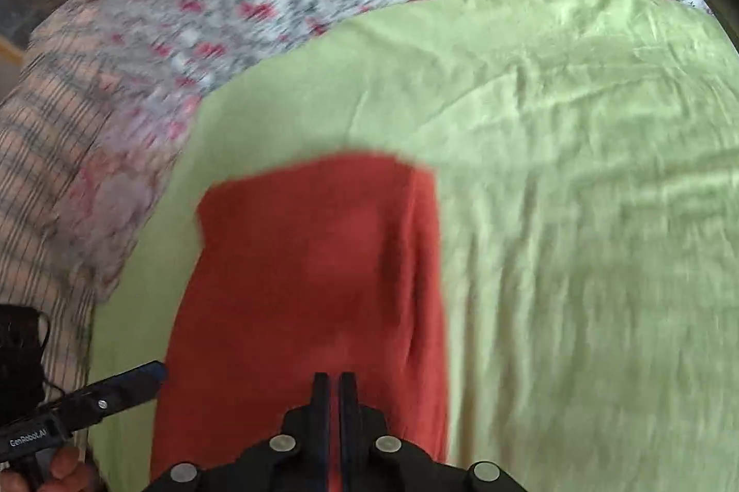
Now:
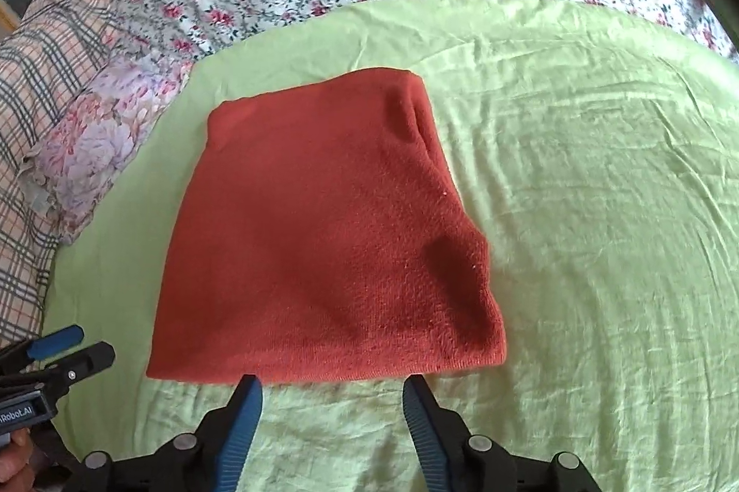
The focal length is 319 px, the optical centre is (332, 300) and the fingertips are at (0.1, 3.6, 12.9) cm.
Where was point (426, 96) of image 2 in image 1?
[432, 211]
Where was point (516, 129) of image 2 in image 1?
[568, 255]
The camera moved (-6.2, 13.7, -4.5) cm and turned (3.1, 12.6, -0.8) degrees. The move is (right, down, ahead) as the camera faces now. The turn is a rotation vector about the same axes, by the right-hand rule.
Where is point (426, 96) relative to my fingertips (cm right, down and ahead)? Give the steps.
In image 1: (432, 211)
Lens distortion: too large to triangulate
Estimated depth: about 22.0 cm
Right of the camera: about 7.9 cm
Down from the camera: about -17.1 cm
Offset = (right, down, depth) - fingertips = (7.9, -17.1, 22.0) - (0.1, 3.6, 12.9) = (7.8, -20.7, 9.1) cm
If I closed now, would that point be between the fingertips? no
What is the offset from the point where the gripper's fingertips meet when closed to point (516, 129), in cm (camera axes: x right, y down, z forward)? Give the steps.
In image 1: (568, 255)
Lens distortion: too large to triangulate
Estimated depth: about 22.0 cm
Right of the camera: about 16.5 cm
Down from the camera: about -15.2 cm
Offset = (right, down, depth) - fingertips = (16.5, -15.2, 22.0) - (0.1, 3.6, 12.9) = (16.4, -18.8, 9.1) cm
If I closed now, would that point be between the fingertips? no
